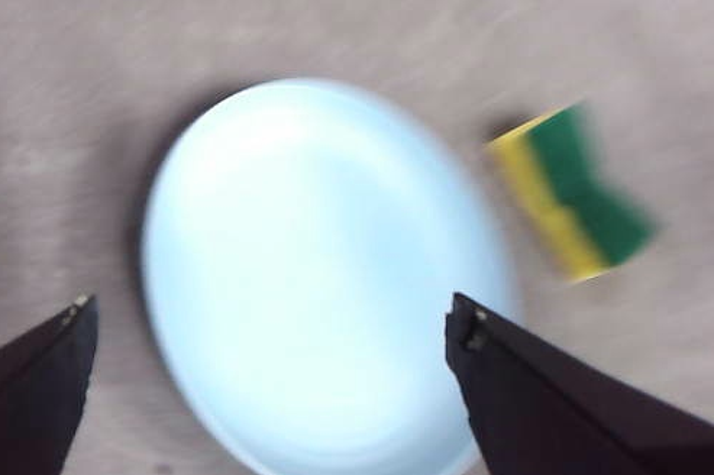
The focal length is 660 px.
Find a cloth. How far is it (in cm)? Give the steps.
Location: (574, 188)
Opposite edges: (528, 122), (618, 264)
Size in pixels = sqrt((618 - 528)**2 + (264 - 122)**2) = 168 px
Actual size ~ 10.2 cm
Depth = focal length * actual size / size in pixels = 660 * 10.2 / 168 = 40.1 cm
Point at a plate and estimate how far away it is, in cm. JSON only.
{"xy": [328, 287], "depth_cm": 33.0}
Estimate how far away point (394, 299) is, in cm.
34.4
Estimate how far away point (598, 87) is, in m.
0.525
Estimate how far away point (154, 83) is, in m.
0.334
